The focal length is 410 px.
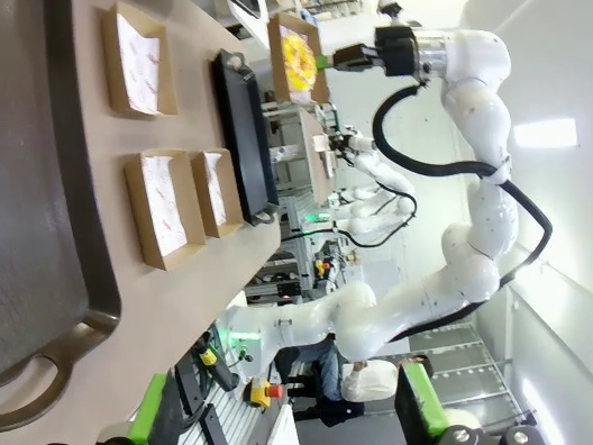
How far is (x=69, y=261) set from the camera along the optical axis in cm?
33.2

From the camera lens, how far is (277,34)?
0.575m

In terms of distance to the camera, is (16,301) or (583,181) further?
(583,181)

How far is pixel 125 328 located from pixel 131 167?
0.607 ft

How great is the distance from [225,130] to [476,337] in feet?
16.061

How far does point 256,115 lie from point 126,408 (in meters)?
0.843

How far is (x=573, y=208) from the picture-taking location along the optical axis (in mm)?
2568

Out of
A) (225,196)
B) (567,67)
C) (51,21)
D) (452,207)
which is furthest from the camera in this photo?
(452,207)

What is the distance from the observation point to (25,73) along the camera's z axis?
0.290 metres

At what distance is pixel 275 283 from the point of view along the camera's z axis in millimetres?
2665

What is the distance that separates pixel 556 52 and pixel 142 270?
3160mm

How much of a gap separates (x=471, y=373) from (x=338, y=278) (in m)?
2.484

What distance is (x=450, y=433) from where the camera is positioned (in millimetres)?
91

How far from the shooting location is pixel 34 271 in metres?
0.286

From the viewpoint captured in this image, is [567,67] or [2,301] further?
[567,67]

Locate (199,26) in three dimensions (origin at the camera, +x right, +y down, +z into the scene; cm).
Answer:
(-19.5, -40.3, 75.3)

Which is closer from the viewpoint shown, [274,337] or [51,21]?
[51,21]

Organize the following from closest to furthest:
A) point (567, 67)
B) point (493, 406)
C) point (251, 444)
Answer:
point (251, 444)
point (567, 67)
point (493, 406)

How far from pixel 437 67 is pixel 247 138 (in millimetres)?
483

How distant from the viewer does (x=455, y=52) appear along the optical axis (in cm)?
60.7

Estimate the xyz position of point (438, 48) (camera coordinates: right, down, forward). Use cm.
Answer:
(23.7, -29.1, 61.0)

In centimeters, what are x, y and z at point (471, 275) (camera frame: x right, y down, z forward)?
(36.2, 10.7, 78.5)

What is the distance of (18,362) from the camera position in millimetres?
248
